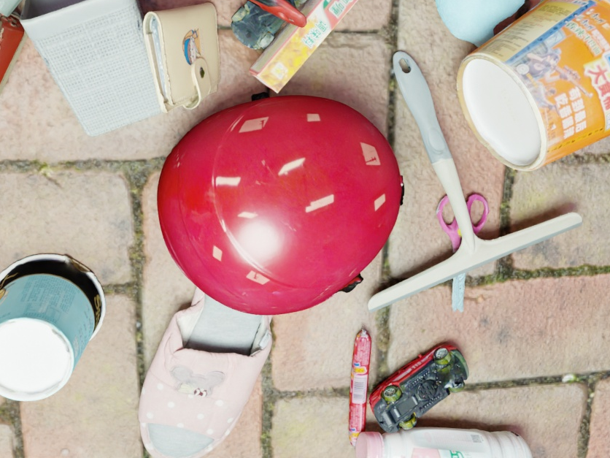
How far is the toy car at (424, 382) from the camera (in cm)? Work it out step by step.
Edges: (376, 420), (462, 355)
True size across the view: about 11.9 cm
Size in pixels = sqrt((462 - 376)^2 + (420 - 355)^2) = 108 px
Focal length: about 670 px
Distance from the camera = focal length * true size / size in pixels = 670 * 11.9 / 108 = 73.8 cm
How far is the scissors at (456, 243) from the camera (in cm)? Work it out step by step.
Edges: (483, 195), (452, 309)
True size across the view: about 12.7 cm
Size in pixels = sqrt((483 - 452)^2 + (309 - 195)^2) = 118 px
Distance from the camera = focal length * true size / size in pixels = 670 * 12.7 / 118 = 72.1 cm
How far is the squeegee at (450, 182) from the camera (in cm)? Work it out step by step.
Edges: (398, 50), (398, 300)
True size across the view: about 25.2 cm
Size in pixels = 300 - 50 = 250 px
Distance from the camera = focal length * true size / size in pixels = 670 * 25.2 / 250 = 67.5 cm
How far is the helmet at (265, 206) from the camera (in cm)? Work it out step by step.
Edges: (156, 201), (402, 201)
True size across the view: about 21.9 cm
Size in pixels = 402 - 156 = 246 px
Distance from the camera = focal length * true size / size in pixels = 670 * 21.9 / 246 = 59.6 cm
